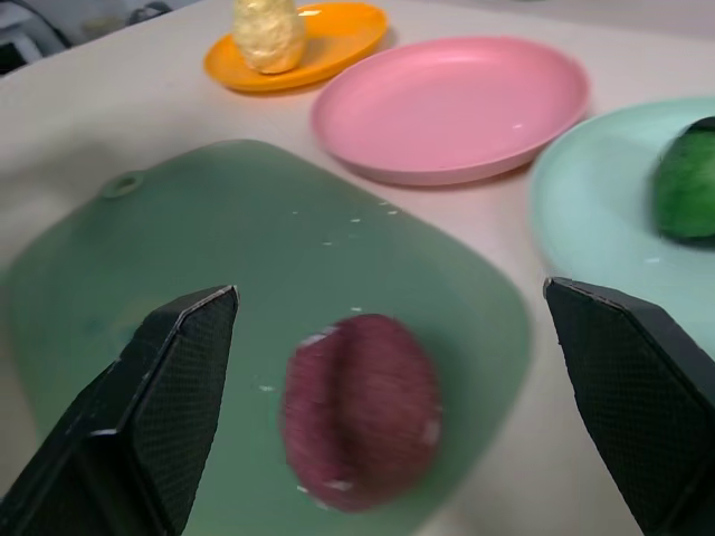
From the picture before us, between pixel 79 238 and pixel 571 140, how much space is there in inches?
12.93

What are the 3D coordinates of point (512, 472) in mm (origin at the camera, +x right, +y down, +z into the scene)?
(57, 73, 157)

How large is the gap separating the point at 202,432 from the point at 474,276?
168 mm

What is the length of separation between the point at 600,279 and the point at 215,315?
0.179 meters

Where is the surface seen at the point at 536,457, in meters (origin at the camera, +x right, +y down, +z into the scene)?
(0.067, 0.069, 0.158)

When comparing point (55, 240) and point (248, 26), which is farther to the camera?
point (248, 26)

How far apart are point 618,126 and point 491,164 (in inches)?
3.23

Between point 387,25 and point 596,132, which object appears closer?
point 596,132

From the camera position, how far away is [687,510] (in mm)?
60

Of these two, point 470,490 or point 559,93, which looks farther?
point 559,93

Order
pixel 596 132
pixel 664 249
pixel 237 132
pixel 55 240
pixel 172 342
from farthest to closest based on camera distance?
pixel 237 132
pixel 55 240
pixel 596 132
pixel 664 249
pixel 172 342

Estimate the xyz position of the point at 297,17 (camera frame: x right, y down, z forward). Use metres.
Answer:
(-0.052, -0.237, 0.415)

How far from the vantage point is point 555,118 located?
0.283m

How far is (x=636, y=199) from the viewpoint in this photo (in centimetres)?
22.9

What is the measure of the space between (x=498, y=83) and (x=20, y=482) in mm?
367

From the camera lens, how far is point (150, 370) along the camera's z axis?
6.2cm

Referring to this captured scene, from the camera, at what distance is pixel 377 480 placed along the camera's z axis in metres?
0.132

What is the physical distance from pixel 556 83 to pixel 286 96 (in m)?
0.231

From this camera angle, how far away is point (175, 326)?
0.072 m

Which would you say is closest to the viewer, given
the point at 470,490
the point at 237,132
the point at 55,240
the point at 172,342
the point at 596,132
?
the point at 172,342

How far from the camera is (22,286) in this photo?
28.4cm

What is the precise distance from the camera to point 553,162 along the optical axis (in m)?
0.248

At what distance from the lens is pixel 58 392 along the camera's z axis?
8.69 inches
